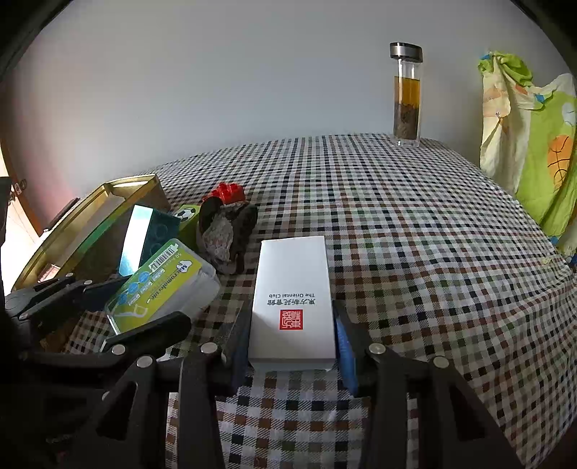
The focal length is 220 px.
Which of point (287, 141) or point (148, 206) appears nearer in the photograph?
point (148, 206)

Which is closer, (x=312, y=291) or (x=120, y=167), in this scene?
(x=312, y=291)

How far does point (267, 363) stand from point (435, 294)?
12.1 centimetres

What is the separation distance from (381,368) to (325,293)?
5.1 cm

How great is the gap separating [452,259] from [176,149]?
0.554 meters

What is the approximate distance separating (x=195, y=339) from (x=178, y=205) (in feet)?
0.673

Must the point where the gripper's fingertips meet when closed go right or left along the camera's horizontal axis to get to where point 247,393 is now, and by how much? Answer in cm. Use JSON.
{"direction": "left", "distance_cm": 2.6}

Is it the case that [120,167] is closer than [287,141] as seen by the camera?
No

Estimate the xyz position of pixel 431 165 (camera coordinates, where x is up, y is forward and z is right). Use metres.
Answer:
(0.137, 0.293, 0.231)

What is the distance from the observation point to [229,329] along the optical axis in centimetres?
9.0

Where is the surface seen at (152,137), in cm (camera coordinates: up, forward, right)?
(26.9, 41.2, -33.8)

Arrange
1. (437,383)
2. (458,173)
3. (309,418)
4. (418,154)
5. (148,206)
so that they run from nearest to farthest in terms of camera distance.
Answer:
(437,383) < (309,418) < (148,206) < (458,173) < (418,154)

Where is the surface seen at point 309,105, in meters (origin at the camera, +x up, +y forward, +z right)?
(0.292, 0.383, 0.037)

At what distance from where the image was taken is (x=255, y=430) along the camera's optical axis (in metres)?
0.086

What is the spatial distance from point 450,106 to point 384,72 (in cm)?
18.8

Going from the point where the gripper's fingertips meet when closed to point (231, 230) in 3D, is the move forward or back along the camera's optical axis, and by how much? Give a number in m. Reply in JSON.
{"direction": "forward", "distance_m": 0.038}

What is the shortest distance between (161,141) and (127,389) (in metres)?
0.547

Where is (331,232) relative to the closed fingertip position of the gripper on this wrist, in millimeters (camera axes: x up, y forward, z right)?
(50, 65, 34)

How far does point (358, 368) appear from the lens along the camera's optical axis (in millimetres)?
68

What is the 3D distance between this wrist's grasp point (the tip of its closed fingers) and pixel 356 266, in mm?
64

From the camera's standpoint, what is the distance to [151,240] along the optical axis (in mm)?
145

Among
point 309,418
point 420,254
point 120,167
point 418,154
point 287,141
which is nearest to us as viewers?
point 309,418

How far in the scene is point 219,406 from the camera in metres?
0.097

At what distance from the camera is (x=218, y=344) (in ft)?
0.259

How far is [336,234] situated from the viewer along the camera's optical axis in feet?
0.629

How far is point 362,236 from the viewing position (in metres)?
0.186

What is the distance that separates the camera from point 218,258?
0.506ft
